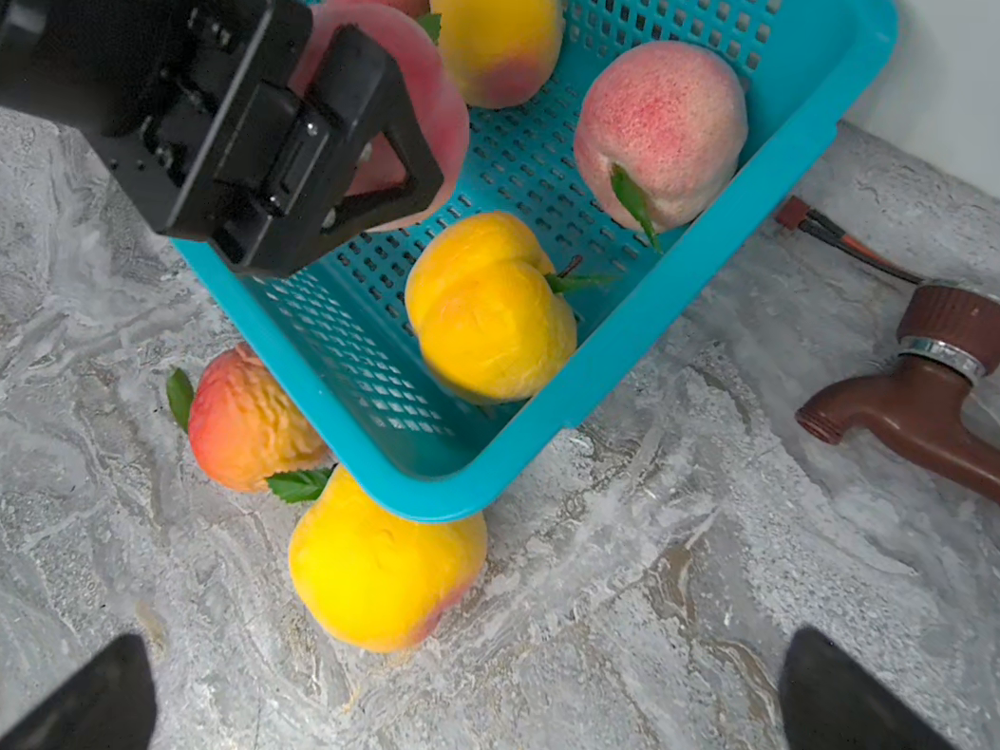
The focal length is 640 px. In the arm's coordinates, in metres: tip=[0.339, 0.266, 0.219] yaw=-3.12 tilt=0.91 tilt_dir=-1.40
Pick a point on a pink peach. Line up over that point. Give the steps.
Pink peach: pixel (446, 131)
Spot straight below the gripper: (564, 641)
Gap right in the picture: about -0.029 m
Gap up in the picture: about 0.162 m
Picture right, in the arm's axes = (cos(yaw), sin(yaw)) = (cos(-3.12), sin(-3.12)) = (-1.000, -0.022)
Picture up, in the arm's axes = (-sin(yaw), cos(yaw)) = (0.022, -1.000)
Move = gap right * picture right + gap up * picture up = -0.029 * (-1.000, -0.022) + 0.162 * (0.022, -1.000) = (0.033, -0.161) m
Target = tip + move = (0.339, 0.266) + (0.033, -0.161) = (0.372, 0.105) m
Distance to move = sqrt(0.033^2 + (-0.161)^2) = 0.164 m
Lined up already (within 0.02 m)? 0.164 >= 0.02, so no
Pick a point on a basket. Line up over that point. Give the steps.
Basket: pixel (869, 22)
Spot straight below the gripper: (564, 641)
Gap right in the picture: about 0.129 m
Gap up in the picture: about 0.198 m
Picture right, in the arm's axes = (cos(yaw), sin(yaw)) = (cos(-3.12), sin(-3.12)) = (-1.000, -0.022)
Picture up, in the arm's axes = (-sin(yaw), cos(yaw)) = (0.022, -1.000)
Move = gap right * picture right + gap up * picture up = 0.129 * (-1.000, -0.022) + 0.198 * (0.022, -1.000) = (-0.125, -0.201) m
Target = tip + move = (0.339, 0.266) + (-0.125, -0.201) = (0.214, 0.065) m
Distance to move = sqrt((-0.125)^2 + (-0.201)^2) = 0.237 m
Lined up already (within 0.02 m)? 0.237 >= 0.02, so no
